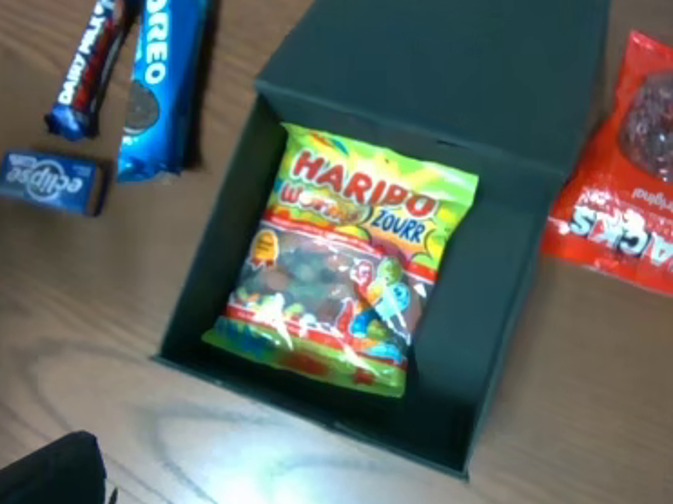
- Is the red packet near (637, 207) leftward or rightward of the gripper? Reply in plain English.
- Right, as far as I can tell.
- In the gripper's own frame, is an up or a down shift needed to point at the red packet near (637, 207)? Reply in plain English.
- You'd move down.
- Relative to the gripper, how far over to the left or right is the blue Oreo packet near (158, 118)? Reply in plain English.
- Looks like 161 mm left.
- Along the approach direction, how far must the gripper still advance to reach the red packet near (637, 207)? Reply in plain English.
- Something like 293 mm.
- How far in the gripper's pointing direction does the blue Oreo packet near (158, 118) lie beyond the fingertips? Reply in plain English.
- Looks like 349 mm.
